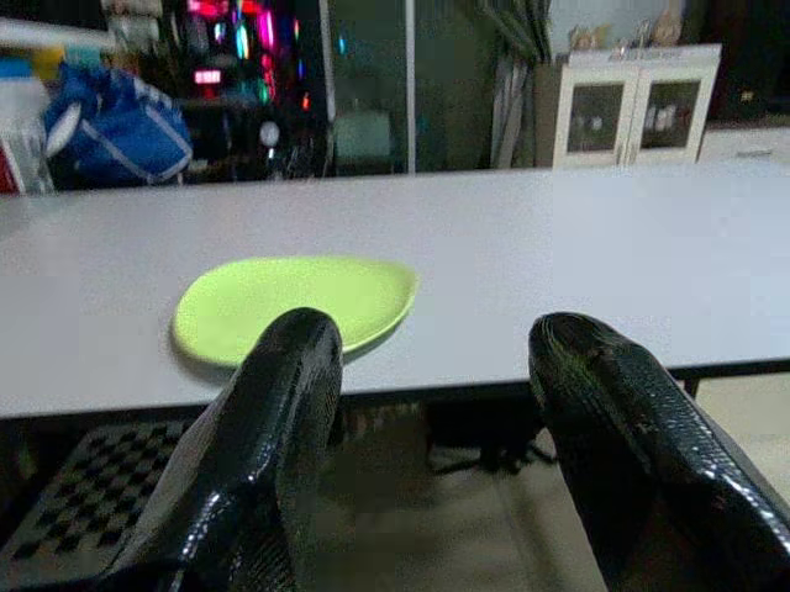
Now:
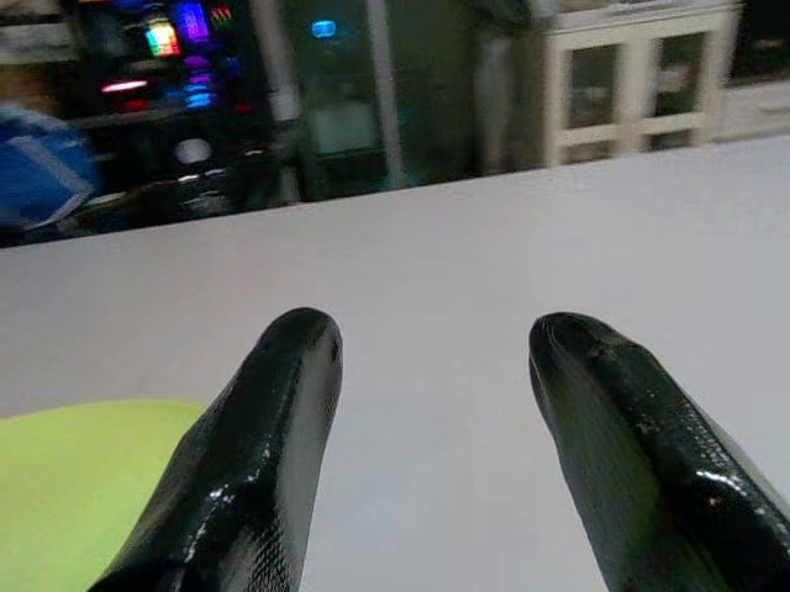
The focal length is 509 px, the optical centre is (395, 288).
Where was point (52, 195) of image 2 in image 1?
[170, 154]
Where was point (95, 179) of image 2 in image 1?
[192, 148]
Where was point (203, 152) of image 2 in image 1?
[275, 136]
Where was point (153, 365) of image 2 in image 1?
[319, 247]
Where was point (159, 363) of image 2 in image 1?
[323, 246]
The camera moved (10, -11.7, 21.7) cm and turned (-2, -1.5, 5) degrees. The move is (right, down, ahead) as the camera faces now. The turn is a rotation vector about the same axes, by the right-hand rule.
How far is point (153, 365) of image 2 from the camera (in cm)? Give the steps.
Match in image 1: (319, 247)
Lens distortion: small
With the camera's turn undone = (319, 247) rotated by (2, 1.5, -5) degrees = (328, 235)
Parallax in x = 328 - 153 = 175 px
Pixels from centre = 328 - 395 = -67 px
Depth = (focal length * move right - pixels from centre * move ahead) / parallax = (509 * 10 - (-67) * 21.7) / 175 = (5090 - (-1453.9)) / 175 = 6543.9 / 175 = 37.4 cm
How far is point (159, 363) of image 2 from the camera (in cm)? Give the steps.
Match in image 1: (323, 246)
Lens distortion: small
With the camera's turn undone = (323, 246) rotated by (2, 1.5, -5) degrees = (332, 234)
Parallax in x = 332 - 159 = 173 px
Pixels from centre = 332 - 395 = -63 px
Depth = (focal length * move right - pixels from centre * move ahead) / parallax = (509 * 10 - (-63) * 21.7) / 173 = (5090 - (-1367.1)) / 173 = 6457.1 / 173 = 37.3 cm
